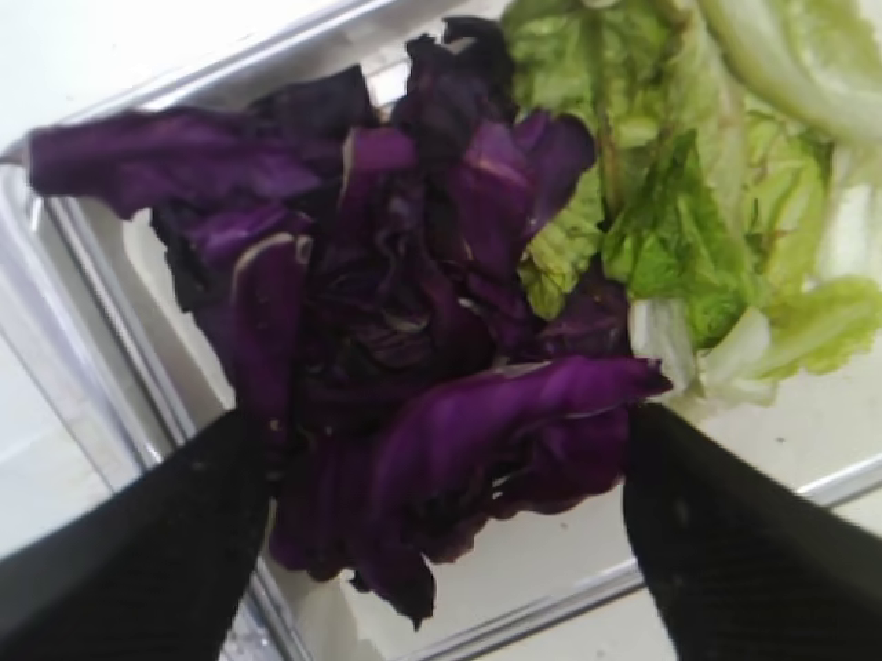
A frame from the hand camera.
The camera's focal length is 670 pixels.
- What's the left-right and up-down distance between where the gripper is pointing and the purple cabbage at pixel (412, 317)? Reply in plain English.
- 0.3 inches left and 0.2 inches up, then it's aligned.
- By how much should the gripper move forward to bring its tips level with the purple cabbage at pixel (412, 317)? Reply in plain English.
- Approx. 1.9 inches.
